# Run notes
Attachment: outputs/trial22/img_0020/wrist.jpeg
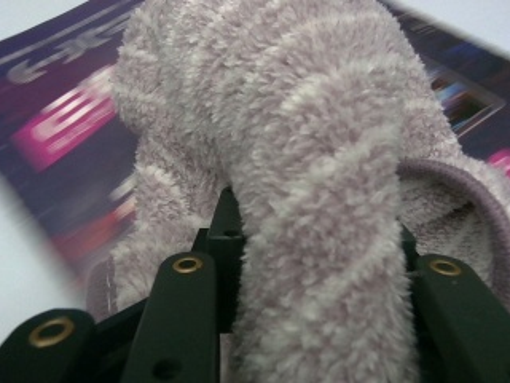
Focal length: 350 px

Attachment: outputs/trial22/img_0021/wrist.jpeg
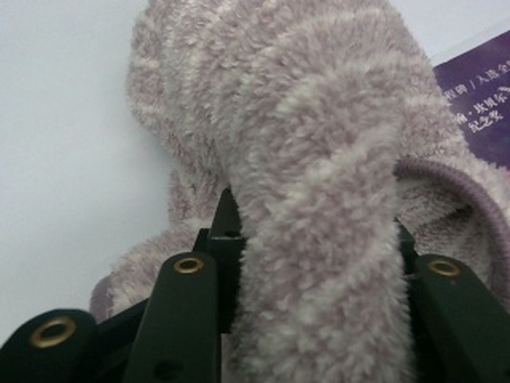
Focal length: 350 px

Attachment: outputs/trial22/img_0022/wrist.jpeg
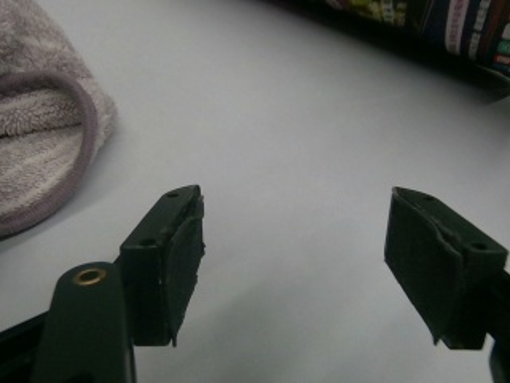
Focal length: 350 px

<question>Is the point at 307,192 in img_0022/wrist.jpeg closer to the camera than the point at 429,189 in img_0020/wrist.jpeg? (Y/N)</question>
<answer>N</answer>
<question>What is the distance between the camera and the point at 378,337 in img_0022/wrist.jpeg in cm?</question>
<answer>12.7 cm</answer>
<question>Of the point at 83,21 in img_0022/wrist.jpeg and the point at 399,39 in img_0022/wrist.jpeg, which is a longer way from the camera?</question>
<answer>the point at 399,39 in img_0022/wrist.jpeg</answer>
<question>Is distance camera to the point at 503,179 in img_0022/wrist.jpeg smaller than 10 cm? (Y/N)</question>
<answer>N</answer>
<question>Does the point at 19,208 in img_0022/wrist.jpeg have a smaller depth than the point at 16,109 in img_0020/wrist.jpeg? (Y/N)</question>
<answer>Y</answer>
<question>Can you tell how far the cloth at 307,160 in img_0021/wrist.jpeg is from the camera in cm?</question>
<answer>6.9 cm</answer>
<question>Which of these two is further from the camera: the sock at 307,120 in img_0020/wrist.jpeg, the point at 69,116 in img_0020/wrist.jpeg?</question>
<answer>the point at 69,116 in img_0020/wrist.jpeg</answer>
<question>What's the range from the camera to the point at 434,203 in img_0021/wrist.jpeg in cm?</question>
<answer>9.2 cm</answer>
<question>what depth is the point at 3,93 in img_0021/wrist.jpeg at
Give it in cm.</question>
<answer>16.5 cm</answer>
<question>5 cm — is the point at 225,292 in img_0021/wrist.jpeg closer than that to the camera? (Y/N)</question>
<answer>N</answer>
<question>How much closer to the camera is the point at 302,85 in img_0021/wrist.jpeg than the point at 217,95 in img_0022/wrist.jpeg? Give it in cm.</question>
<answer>12.8 cm</answer>
